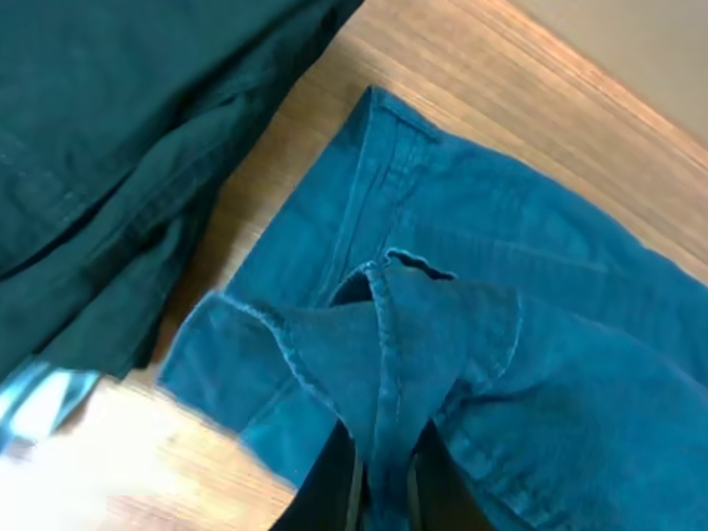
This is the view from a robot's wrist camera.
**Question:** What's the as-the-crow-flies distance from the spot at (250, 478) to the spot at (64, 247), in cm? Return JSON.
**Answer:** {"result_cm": 13.4}

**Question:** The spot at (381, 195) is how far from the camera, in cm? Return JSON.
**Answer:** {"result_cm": 27.8}

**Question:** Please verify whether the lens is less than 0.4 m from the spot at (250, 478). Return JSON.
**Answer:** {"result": true}

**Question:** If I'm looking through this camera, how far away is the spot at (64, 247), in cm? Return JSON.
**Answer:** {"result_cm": 20.1}

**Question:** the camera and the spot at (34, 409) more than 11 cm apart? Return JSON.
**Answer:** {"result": true}

